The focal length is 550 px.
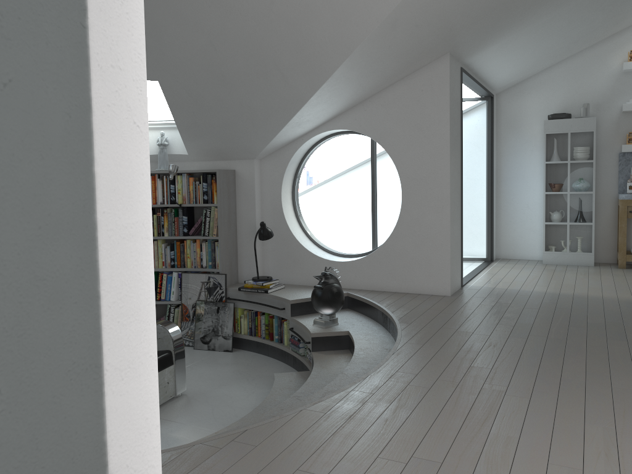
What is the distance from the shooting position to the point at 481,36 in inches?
211

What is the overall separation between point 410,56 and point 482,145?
25407 millimetres

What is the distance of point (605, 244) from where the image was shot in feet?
25.0

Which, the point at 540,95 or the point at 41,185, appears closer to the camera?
the point at 41,185

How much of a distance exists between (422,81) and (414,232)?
1.55 metres

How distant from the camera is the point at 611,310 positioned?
4.85 m

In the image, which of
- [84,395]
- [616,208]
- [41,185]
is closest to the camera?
[41,185]

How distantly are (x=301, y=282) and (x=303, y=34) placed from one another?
2955mm

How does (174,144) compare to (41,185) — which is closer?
(41,185)

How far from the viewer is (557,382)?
124 inches

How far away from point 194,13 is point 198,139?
1.94 meters

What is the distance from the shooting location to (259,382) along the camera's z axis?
5.18m

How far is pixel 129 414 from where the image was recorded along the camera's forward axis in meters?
1.21

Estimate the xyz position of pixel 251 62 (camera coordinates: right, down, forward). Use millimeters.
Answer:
(-577, -1414, 4896)

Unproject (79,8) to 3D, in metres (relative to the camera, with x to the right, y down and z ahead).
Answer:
(-0.47, -0.42, 1.08)

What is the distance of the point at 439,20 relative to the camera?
455 centimetres

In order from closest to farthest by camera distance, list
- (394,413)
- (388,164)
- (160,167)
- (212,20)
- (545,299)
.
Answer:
(394,413)
(212,20)
(545,299)
(160,167)
(388,164)

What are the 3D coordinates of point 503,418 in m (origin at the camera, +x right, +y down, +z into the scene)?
(0.92, 0.97, 2.69)

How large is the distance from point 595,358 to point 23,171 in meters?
3.62

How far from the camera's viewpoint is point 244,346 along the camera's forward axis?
6.20m

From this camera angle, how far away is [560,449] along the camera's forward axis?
2370 mm

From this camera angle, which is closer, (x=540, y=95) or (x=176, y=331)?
(x=176, y=331)

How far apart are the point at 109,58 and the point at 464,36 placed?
462 cm
